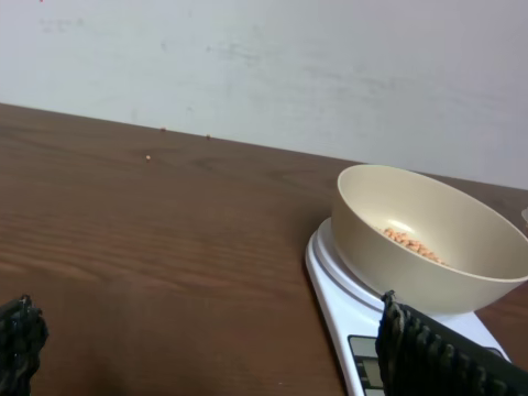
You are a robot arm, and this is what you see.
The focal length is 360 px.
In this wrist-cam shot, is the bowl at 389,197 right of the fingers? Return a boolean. true
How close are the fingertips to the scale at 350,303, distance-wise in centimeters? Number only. 25.6
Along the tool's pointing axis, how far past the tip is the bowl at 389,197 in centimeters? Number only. 27.8
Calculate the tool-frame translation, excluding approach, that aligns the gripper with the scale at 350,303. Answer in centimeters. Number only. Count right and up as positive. (11.9, -14.8)
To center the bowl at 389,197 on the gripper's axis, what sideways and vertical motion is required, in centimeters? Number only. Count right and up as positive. (19.0, -9.7)
